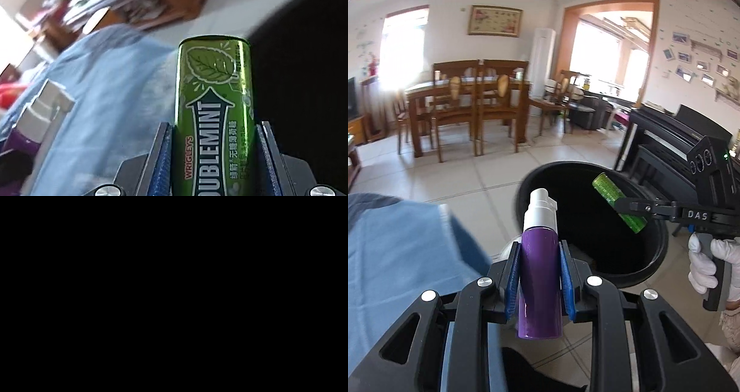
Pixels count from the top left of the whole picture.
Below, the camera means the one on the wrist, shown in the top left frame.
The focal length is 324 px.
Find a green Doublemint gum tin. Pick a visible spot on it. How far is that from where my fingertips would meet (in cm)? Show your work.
Where the fingertips would meet: pixel (212, 147), depth ≈ 12.9 cm
Green Doublemint gum tin: pixel (215, 152), depth ≈ 11.1 cm
Ahead = object depth − fingertip depth = 11.1 − 12.9 = -1.8 cm
Right of the fingertips ≈ 0.1 cm
Down from the fingertips ≈ -0.3 cm
Straight-line distance = √(ahead² + right² + down²) = √((-1.8)² + 0.1² + (-0.3)²) = 1.8 cm
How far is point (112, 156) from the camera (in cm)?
29.0
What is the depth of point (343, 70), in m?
0.285
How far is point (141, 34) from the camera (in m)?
0.455
